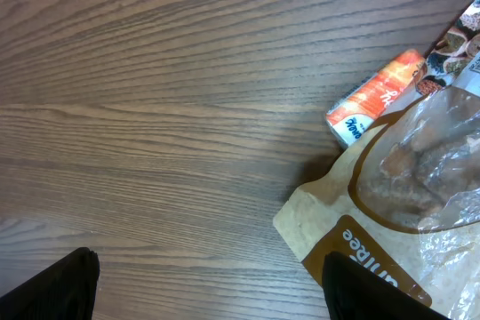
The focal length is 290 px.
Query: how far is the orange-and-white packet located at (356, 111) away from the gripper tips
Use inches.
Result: 7.0 in, roughly.
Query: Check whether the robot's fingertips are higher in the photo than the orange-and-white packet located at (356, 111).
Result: No.
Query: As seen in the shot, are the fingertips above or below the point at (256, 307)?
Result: The fingertips appear above the point at (256, 307) in the shot.
